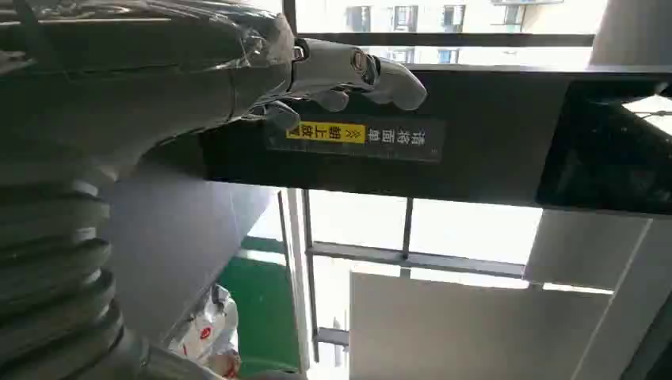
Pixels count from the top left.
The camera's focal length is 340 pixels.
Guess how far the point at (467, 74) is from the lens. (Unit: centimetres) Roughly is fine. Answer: approx. 35 cm
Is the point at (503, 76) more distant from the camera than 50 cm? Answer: no
